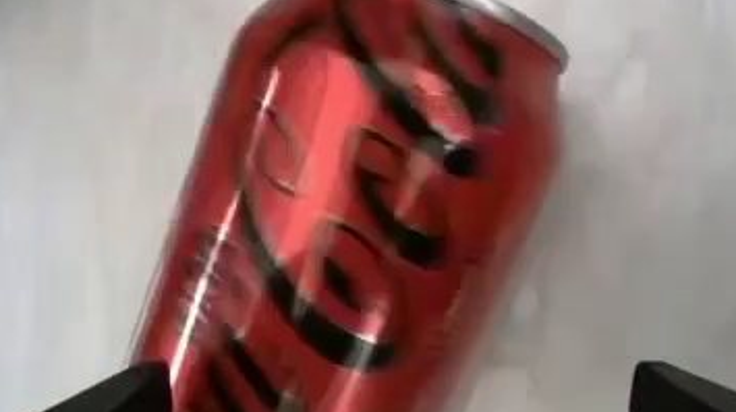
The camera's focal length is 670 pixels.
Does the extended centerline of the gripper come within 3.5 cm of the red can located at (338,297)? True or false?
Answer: True
